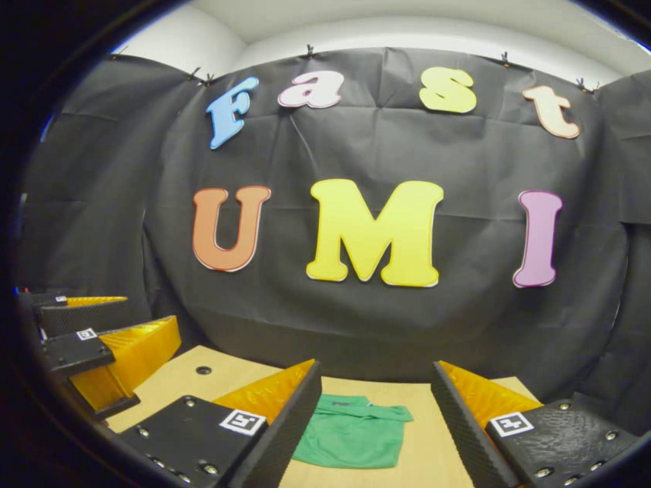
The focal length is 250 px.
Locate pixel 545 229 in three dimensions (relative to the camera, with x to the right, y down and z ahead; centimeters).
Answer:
(59.1, -5.7, 47.0)

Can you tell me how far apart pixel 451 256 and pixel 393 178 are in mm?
288

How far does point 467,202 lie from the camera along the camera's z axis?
0.570 m

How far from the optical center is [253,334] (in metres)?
0.705

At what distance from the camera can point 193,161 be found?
83.5 centimetres

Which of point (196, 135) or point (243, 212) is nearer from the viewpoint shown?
point (243, 212)

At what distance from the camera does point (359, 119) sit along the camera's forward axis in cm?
67.9

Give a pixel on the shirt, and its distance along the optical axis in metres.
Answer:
(352, 439), 0.362 metres

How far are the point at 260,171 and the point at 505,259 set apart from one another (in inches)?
30.57

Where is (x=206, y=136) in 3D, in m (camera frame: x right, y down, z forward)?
(-0.516, -0.494, 0.831)

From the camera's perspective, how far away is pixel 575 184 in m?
0.443

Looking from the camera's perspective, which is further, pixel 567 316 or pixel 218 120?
pixel 218 120

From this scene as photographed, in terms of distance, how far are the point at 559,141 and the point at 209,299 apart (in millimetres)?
1350

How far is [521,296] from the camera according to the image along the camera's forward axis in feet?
1.623

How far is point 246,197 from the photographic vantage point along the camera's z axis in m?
0.742

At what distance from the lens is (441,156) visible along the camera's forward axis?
0.604m

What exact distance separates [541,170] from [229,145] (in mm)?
1058

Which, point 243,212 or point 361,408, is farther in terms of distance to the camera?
point 243,212
